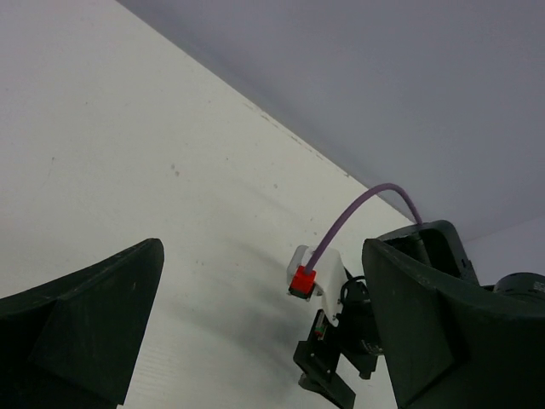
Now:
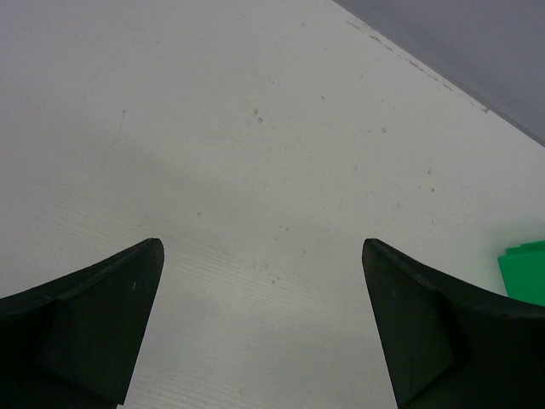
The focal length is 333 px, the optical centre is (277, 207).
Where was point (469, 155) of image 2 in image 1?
[339, 208]
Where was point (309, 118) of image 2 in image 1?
[217, 174]
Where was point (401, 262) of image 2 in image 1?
on the gripper
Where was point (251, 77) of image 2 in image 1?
[168, 138]
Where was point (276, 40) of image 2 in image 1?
[188, 111]
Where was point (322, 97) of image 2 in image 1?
[226, 158]
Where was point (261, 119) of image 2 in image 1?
[177, 173]
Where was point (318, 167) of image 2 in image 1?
[226, 213]
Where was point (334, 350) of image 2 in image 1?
[248, 368]
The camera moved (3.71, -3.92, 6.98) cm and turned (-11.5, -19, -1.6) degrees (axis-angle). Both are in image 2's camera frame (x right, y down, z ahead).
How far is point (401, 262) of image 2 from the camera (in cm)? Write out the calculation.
Match in image 1: it moves with the camera, so can't triangulate
Depth by eye ≈ 10.8 cm
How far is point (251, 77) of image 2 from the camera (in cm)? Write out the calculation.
Match in image 1: (168, 138)
Lens distortion: small
Corrected for the turn = (168, 138) rotated by (11.5, 19, 1.6) degrees = (282, 68)
Shift in x = 282 − 251 = 31 px
Pixels from centre = 282 − 277 = 5 px
Depth = (focal length × move right − pixels from centre × move ahead) ÷ shift = (333 × 3.71 − 5 × 6.98) ÷ 31 = (1235.43 − 34.9) ÷ 31 = 1200.53 ÷ 31 = 38.7 cm
